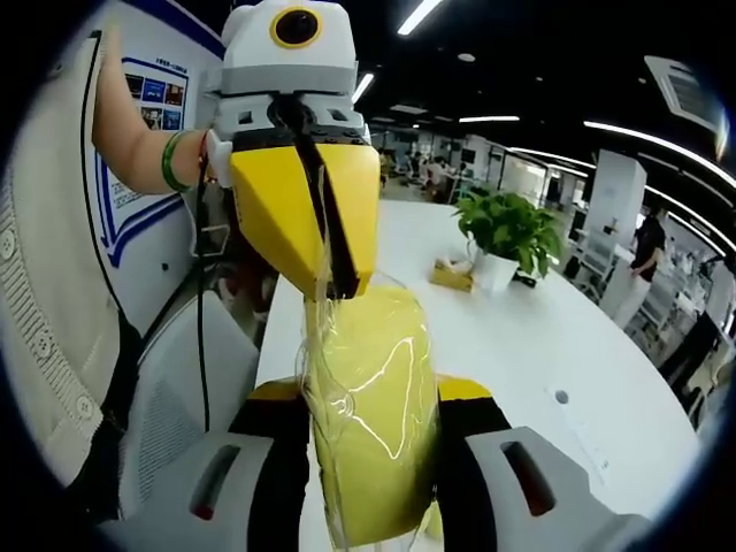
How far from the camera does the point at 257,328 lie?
1536 mm

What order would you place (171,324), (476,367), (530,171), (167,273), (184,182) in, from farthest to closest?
(530,171), (167,273), (476,367), (171,324), (184,182)

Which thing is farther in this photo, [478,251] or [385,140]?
[385,140]

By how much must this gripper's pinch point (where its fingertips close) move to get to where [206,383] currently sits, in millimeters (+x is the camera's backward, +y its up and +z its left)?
(-162, -120, 268)

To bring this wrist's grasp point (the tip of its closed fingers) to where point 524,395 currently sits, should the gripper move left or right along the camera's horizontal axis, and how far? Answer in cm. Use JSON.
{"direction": "right", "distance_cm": 30.1}

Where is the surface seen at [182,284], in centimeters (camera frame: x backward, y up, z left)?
(-178.3, -11.8, 175.2)

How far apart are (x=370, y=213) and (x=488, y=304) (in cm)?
69.5

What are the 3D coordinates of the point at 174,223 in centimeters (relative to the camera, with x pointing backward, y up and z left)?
(-157.0, 41.8, 168.5)

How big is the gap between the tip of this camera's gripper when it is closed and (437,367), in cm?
36.3

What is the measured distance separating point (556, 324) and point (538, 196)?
5.78 meters

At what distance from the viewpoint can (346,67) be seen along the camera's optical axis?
0.339 feet

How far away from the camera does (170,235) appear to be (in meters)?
1.54

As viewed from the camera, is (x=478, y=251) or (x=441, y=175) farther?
(x=441, y=175)

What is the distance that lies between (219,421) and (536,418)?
0.56m

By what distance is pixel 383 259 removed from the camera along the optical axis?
0.85 meters

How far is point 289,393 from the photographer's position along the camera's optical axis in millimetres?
81

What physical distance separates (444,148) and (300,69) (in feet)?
19.91

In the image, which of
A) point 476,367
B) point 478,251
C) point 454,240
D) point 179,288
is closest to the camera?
point 476,367

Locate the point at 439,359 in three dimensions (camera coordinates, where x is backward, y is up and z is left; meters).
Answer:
(-0.462, -0.179, -0.144)

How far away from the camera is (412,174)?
5.47 meters

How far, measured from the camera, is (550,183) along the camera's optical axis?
432.6cm

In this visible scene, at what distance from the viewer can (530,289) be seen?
0.76 m

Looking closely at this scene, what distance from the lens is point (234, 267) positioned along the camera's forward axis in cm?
161.4

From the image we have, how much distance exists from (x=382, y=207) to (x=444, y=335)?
3.821 ft

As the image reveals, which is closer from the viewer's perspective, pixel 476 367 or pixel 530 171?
pixel 476 367

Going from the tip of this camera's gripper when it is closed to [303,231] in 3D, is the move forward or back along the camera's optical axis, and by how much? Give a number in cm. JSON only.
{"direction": "back", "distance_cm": 7.6}

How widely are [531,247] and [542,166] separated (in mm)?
5803
